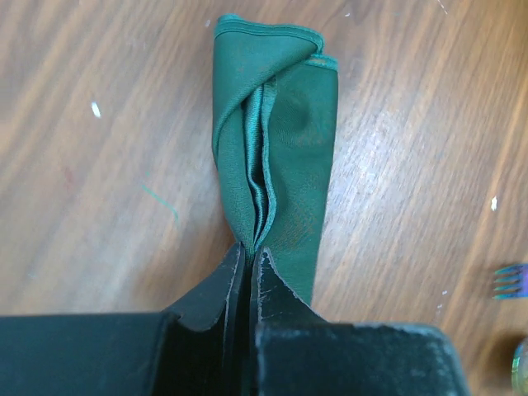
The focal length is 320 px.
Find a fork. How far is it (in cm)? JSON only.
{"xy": [514, 275], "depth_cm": 22.5}
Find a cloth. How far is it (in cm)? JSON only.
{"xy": [274, 77], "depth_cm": 17.3}
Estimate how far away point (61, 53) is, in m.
0.190
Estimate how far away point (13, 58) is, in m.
0.187
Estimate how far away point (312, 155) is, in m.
0.193
